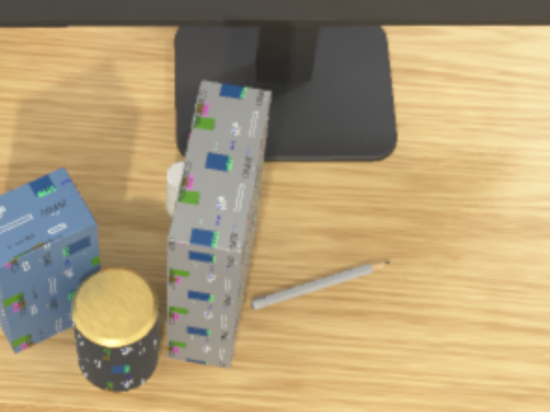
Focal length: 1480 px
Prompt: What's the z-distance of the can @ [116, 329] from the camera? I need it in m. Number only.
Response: 1.24

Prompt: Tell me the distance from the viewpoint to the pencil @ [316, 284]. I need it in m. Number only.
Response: 1.38

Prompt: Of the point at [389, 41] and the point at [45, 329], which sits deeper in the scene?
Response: point at [389, 41]

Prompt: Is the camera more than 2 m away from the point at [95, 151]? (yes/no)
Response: No

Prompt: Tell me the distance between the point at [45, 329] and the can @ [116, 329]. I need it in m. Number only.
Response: 0.12

